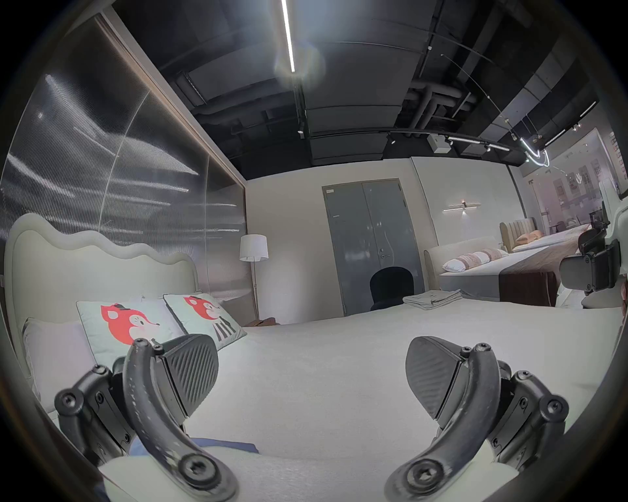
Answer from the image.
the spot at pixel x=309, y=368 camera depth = 0.6 meters
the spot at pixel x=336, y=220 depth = 3.0 meters
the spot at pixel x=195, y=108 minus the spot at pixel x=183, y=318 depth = 1.2 meters
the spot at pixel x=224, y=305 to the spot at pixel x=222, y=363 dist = 1.4 meters
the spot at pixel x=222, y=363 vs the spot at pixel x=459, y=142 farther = the spot at pixel x=459, y=142
